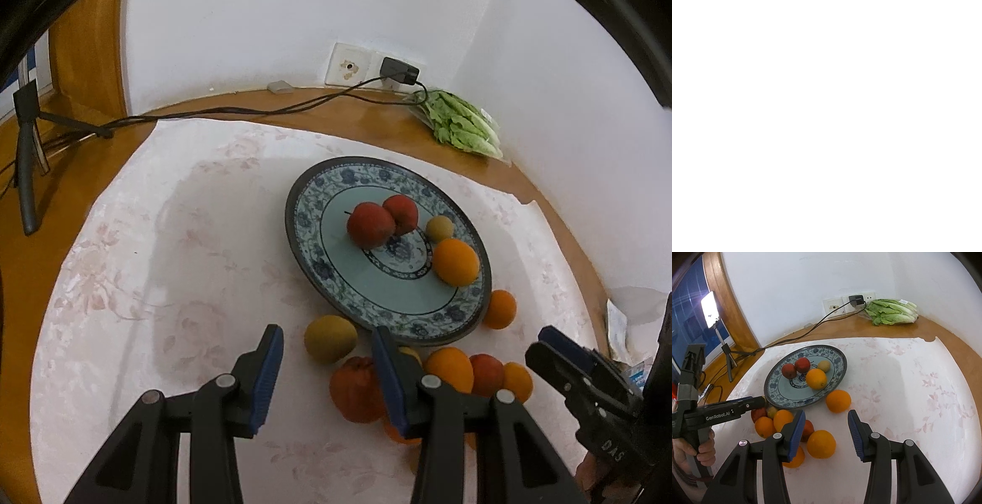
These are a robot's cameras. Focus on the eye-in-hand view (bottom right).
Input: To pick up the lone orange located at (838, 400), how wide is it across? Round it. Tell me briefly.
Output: For the lone orange located at (838, 400), the width is 3cm.
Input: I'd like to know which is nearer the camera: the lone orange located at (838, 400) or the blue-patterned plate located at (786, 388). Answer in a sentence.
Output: In the comparison between the lone orange located at (838, 400) and the blue-patterned plate located at (786, 388), the closer to the camera is the lone orange.
